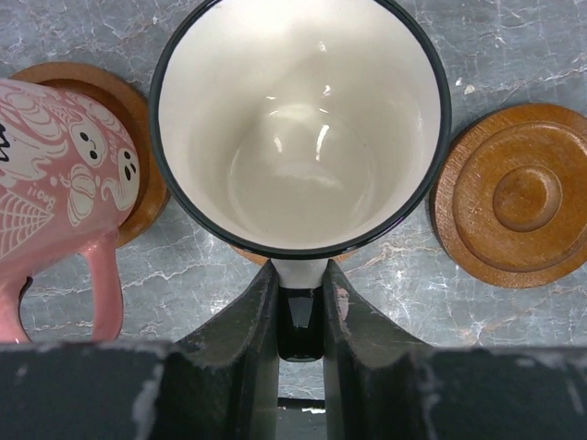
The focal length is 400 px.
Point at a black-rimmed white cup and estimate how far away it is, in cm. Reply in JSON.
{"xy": [300, 109], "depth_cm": 15.7}
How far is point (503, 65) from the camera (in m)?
0.23
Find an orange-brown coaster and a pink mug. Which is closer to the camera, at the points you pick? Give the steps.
Orange-brown coaster: pixel (526, 200), depth ≈ 23.6 cm
Pink mug: pixel (23, 163), depth ≈ 13.0 cm
Depths: 13.0 < 23.6
Answer: pink mug
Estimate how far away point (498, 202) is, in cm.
23.6
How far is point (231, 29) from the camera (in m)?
0.12
